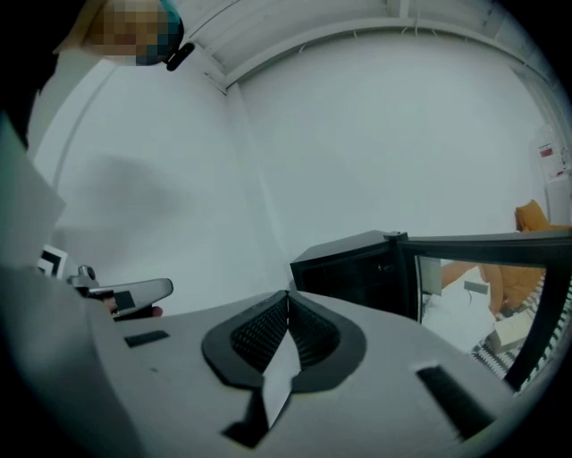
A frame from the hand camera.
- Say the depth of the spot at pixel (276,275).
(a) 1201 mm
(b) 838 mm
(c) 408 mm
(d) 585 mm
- b
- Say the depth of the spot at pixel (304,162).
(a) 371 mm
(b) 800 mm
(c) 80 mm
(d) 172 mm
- b
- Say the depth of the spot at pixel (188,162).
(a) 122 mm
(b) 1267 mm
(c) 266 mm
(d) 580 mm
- d
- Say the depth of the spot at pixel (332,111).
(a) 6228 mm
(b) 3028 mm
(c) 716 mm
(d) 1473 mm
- c
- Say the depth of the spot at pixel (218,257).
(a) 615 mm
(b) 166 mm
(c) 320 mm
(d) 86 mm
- a
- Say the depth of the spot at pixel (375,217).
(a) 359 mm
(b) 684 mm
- b
